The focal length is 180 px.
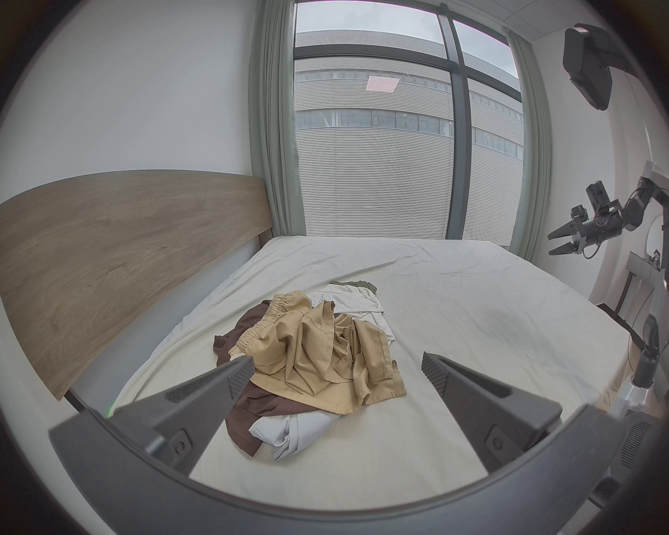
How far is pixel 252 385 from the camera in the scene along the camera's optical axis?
0.266 metres

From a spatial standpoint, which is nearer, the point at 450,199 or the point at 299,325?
the point at 299,325

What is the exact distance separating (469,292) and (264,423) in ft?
2.561

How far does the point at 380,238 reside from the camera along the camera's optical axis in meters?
1.347

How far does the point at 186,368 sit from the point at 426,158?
188.8 centimetres

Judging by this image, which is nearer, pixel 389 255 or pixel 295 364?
pixel 295 364

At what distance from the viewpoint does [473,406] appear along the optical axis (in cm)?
4.8

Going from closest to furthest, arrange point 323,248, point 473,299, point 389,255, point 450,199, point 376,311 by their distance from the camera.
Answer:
point 376,311 → point 473,299 → point 389,255 → point 323,248 → point 450,199

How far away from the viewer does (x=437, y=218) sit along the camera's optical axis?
1482mm

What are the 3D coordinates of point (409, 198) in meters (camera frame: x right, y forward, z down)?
(0.643, 1.417, -0.594)

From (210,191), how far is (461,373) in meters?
0.938

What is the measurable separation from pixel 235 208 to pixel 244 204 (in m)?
0.110

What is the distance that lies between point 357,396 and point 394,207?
146.5cm

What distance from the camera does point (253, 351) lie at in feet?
0.869

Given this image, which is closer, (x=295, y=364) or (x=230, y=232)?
(x=295, y=364)

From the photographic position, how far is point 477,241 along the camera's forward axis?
1320 mm

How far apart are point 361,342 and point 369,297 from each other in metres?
0.224

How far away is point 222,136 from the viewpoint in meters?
0.772

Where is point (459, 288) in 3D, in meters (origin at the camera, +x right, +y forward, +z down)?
(0.514, 0.651, 0.087)

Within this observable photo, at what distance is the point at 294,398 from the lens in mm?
255

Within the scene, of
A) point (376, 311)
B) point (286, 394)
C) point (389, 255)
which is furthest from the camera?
point (389, 255)

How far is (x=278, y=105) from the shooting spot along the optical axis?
0.971m

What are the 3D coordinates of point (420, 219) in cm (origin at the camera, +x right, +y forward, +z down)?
(76.5, 148.4, -42.9)
